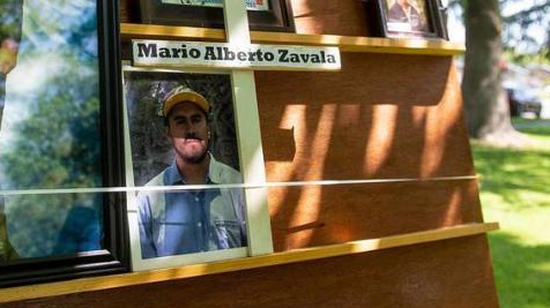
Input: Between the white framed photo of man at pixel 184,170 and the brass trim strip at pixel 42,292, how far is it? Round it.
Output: approx. 32 centimetres
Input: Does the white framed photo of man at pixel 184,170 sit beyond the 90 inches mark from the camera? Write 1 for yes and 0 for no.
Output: 0
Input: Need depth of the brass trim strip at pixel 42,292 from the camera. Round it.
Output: approx. 126 centimetres
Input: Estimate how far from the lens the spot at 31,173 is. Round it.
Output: approx. 130 centimetres
